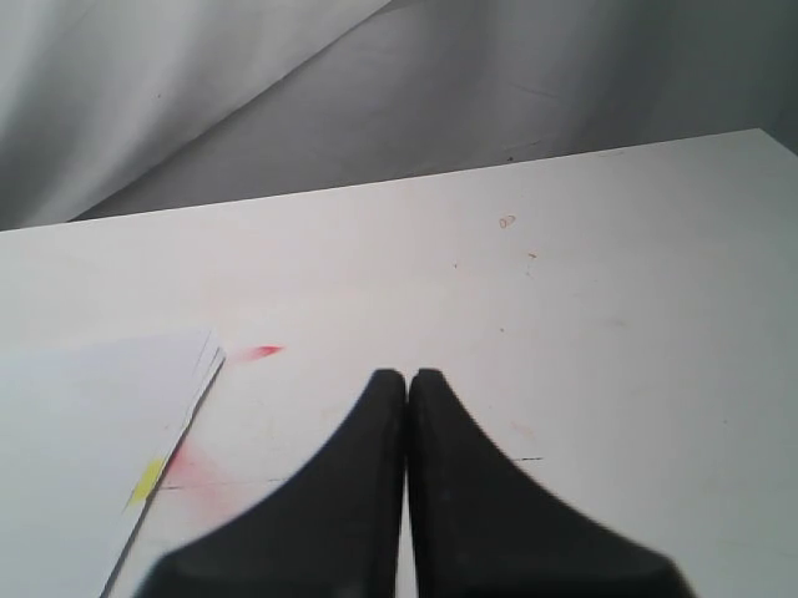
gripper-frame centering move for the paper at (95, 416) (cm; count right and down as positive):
[-20.3, 16.4]
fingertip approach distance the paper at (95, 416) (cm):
26.0
